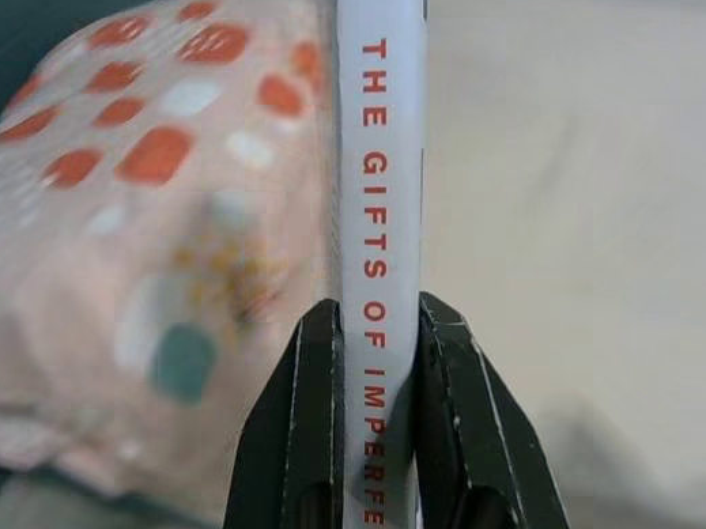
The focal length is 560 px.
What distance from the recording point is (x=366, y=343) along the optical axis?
0.087m

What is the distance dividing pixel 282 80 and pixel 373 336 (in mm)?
510

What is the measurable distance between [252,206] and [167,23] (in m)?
0.280

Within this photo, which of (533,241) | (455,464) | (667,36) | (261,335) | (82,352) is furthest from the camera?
(667,36)

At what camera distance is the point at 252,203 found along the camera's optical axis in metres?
0.454

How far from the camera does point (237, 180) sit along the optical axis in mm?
456

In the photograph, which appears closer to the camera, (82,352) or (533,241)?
(82,352)

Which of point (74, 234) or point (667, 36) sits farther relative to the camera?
point (667, 36)

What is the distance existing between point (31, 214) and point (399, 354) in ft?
1.348

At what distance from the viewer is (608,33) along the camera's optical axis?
823 millimetres

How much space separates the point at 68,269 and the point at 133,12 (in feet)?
1.243

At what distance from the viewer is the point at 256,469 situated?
6.8 cm

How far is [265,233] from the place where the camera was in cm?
45.2

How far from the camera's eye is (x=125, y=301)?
1.229 ft

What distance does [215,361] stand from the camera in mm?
387

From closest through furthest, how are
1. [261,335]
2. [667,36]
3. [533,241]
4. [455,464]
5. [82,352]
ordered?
1. [455,464]
2. [82,352]
3. [261,335]
4. [533,241]
5. [667,36]

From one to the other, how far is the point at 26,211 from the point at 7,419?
0.167 metres

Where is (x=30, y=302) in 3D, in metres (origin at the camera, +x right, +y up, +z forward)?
(-0.220, -0.026, 0.376)

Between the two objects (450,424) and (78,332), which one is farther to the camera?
(78,332)

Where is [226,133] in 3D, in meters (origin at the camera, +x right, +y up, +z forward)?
(-0.109, 0.113, 0.479)

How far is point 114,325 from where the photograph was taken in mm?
370

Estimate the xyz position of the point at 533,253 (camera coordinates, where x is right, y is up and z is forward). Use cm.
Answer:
(16.2, 1.0, 50.9)

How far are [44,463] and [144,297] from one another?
0.186 m
